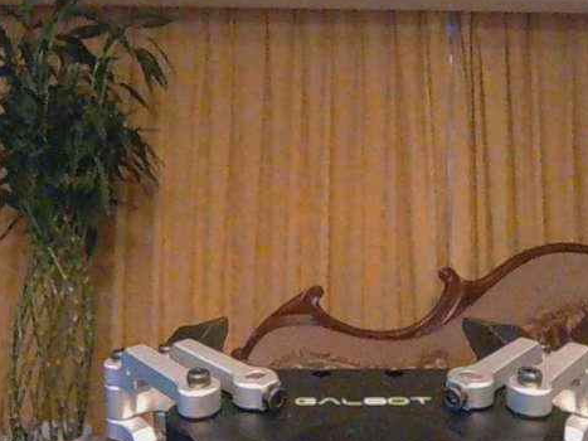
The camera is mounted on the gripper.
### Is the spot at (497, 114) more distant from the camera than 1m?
yes

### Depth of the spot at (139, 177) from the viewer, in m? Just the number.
2.340

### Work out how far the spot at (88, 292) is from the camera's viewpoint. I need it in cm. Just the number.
206.1

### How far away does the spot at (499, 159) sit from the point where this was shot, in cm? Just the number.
260.1

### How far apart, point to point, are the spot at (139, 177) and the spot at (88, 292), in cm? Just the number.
58.1

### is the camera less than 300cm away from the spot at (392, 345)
yes

